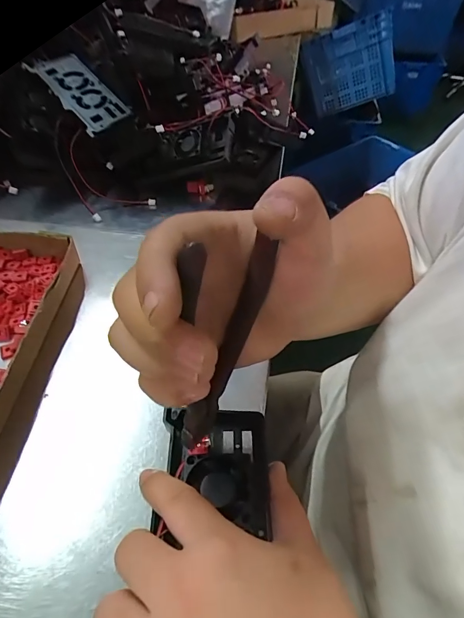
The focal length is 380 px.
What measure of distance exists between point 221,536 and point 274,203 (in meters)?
0.149

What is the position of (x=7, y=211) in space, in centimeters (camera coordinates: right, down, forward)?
(-28.4, -12.4, 47.8)

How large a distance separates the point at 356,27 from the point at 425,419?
185.4 cm

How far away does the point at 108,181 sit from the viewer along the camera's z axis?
50.8 centimetres

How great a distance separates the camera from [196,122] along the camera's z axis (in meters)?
0.464

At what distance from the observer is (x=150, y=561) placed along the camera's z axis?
0.567 ft

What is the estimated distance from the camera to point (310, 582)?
162mm

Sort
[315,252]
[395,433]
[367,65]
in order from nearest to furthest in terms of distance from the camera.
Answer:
1. [315,252]
2. [395,433]
3. [367,65]

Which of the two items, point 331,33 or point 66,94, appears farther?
point 331,33

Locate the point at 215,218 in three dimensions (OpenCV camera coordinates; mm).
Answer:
(-7, -40, 166)

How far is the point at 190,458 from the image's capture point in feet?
0.739

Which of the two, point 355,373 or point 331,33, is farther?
point 331,33

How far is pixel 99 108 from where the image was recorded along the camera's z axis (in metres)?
0.464

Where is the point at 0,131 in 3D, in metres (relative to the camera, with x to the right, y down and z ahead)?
(-0.291, -0.224, 0.475)

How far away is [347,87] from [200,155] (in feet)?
5.196

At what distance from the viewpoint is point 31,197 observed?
49.5 centimetres

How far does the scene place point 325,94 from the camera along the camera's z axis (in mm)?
1651

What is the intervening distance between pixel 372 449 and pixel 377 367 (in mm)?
60

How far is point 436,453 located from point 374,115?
203.8cm

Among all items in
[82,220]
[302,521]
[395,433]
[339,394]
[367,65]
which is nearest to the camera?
[302,521]

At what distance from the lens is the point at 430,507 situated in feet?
0.736

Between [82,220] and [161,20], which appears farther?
[161,20]

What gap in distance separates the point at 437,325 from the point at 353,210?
0.158m
